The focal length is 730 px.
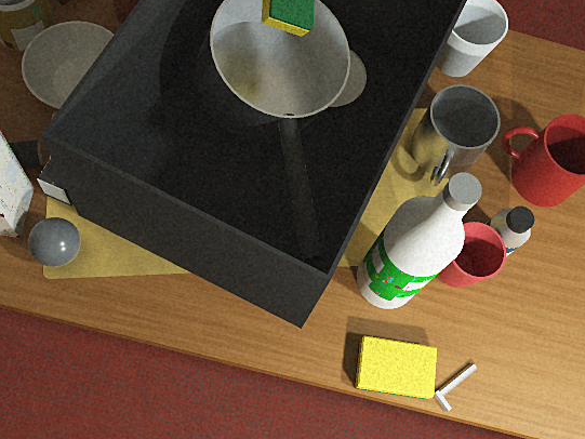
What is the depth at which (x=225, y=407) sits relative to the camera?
5.403 ft

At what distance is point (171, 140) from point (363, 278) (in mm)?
302

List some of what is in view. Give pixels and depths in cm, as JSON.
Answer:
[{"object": "pot", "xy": [274, 85], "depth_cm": 92.5}, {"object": "ball", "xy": [54, 241], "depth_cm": 82.1}]

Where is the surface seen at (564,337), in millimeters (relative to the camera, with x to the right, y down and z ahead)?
(341, 149, 905)

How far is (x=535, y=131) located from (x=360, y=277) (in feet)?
0.94

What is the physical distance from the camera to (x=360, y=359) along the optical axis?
0.85 m

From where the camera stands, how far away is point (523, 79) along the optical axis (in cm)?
102.9

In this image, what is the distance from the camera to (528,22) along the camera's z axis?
209.8cm

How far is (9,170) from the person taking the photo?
0.80 metres

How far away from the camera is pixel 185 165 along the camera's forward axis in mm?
924

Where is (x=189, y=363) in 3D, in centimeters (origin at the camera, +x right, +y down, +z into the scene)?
(-23.0, 32.5, 167.0)

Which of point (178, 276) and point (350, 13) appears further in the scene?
point (350, 13)

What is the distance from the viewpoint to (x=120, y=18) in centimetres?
97.7

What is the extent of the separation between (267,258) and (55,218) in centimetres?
28.5

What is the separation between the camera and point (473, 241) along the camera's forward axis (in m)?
0.89

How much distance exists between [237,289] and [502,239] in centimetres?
31.6
